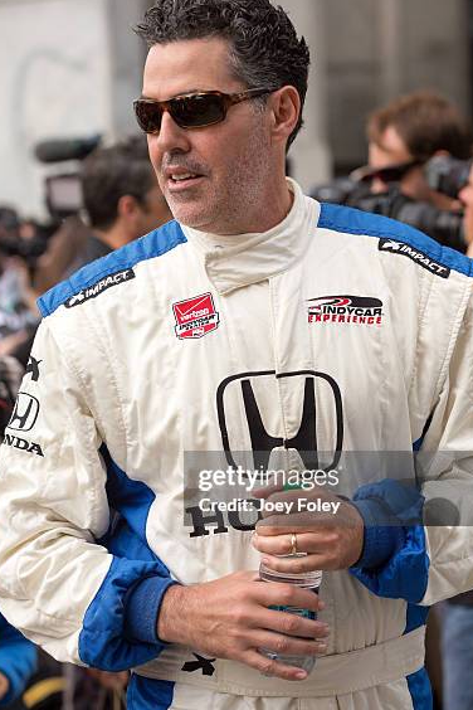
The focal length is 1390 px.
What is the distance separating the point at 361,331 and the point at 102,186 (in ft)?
8.56

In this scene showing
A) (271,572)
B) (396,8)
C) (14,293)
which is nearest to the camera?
(271,572)

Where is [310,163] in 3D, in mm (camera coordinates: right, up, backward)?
(640, 1669, -12074)

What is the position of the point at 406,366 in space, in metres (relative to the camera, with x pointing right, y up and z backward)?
(0.33, -0.02, -2.66)

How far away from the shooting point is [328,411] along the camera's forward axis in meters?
2.60

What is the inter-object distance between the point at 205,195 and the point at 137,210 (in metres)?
2.44

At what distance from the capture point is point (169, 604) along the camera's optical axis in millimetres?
2509

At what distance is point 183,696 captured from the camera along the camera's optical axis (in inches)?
104

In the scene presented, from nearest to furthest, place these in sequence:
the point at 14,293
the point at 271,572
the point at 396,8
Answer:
1. the point at 271,572
2. the point at 14,293
3. the point at 396,8

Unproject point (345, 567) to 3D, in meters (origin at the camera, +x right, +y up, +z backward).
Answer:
(0.20, -0.38, -2.48)

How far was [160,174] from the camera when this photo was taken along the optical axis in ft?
8.80

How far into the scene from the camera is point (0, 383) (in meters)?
3.74

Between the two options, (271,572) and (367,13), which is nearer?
(271,572)

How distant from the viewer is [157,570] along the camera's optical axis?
2591 millimetres

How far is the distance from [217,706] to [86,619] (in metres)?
0.30

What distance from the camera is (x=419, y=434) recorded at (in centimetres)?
271

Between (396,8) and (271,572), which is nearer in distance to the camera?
(271,572)

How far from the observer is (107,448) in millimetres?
2665

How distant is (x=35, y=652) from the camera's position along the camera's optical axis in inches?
149

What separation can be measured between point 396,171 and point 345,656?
2.97 metres

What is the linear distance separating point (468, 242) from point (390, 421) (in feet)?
6.21

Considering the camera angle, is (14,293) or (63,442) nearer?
(63,442)

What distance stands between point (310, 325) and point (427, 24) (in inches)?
822
